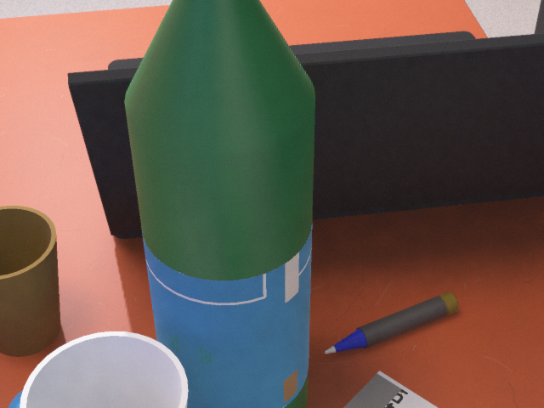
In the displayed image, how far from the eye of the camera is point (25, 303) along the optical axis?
574mm

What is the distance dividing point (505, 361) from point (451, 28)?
42.5 centimetres

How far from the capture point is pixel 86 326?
24.83 inches

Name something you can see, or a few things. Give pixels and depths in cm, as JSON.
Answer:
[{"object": "marker", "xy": [398, 323], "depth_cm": 61.3}]

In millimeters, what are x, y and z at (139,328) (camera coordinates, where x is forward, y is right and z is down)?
(629, -90, 84)

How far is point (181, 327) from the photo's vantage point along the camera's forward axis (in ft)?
1.571

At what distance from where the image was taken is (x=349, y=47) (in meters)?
0.877

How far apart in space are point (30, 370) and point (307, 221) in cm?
24.7

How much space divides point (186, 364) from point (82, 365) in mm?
55

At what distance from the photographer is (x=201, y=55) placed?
0.387 meters

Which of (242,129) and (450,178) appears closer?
(242,129)

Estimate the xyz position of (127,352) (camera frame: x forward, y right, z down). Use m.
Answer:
(0.485, -0.076, 0.078)

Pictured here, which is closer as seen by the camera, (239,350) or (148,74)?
(148,74)

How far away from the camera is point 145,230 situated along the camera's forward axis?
45.7 cm

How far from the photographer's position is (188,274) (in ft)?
1.471

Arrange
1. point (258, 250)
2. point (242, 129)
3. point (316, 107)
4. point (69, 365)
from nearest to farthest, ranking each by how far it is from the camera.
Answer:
point (242, 129) < point (258, 250) < point (69, 365) < point (316, 107)

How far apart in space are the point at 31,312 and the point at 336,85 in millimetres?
238

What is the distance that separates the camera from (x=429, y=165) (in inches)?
25.53
